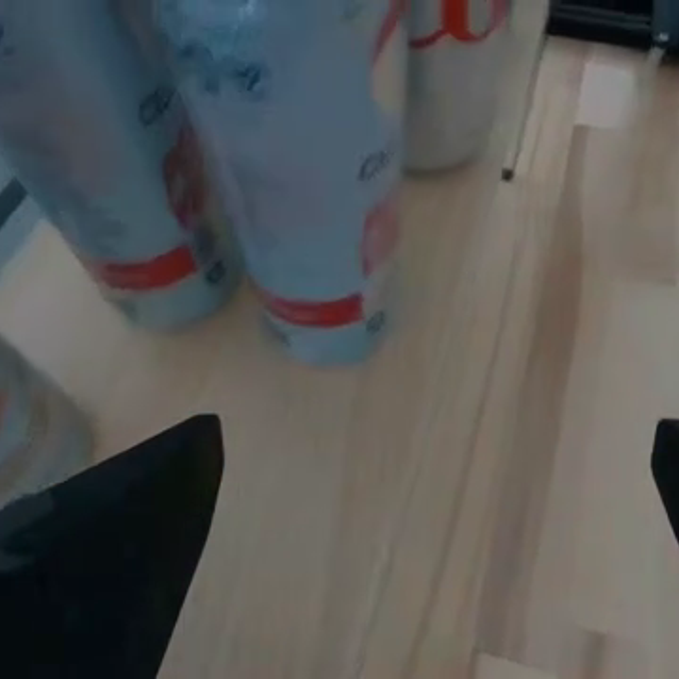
Is the silver canned beverage at pixel [453, 57] closer to the image's left edge than to its right edge?
(A) yes (B) no
B
Putting the silver canned beverage at pixel [453, 57] and the can at pixel [53, 68] in a lunchbox without changing their sideways order in the image, on which side does the can at pixel [53, 68] end up: right or left?
(A) left (B) right
A
